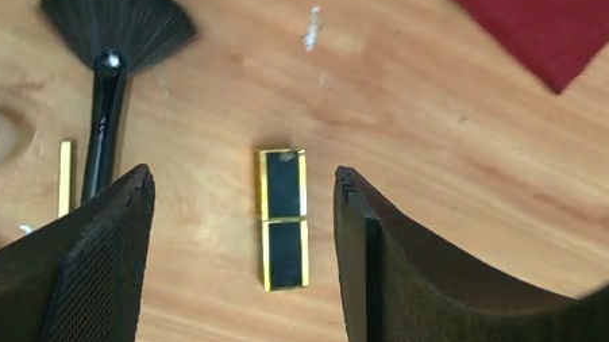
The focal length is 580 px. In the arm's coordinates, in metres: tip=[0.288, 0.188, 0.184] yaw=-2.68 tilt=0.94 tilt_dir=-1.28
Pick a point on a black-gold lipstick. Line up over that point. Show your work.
Black-gold lipstick: pixel (281, 218)
Spot straight below the gripper: (189, 158)
Offset right in the picture ~ 0.046 m
Offset up in the picture ~ -0.031 m
Picture right, in the arm's axes = (cos(yaw), sin(yaw)) = (cos(-2.68), sin(-2.68)) = (-0.895, -0.445)
Picture up, in the arm's axes = (-sin(yaw), cos(yaw)) = (0.445, -0.895)
Move = offset right * picture right + offset up * picture up = 0.046 * (-0.895, -0.445) + (-0.031) * (0.445, -0.895) = (-0.055, 0.007) m
New position = tip + move = (0.288, 0.188) + (-0.055, 0.007) = (0.233, 0.195) m
Distance to move = sqrt((-0.055)**2 + 0.007**2) = 0.055 m
Already lined up (within 0.02 m)? 0.055 >= 0.02, so no
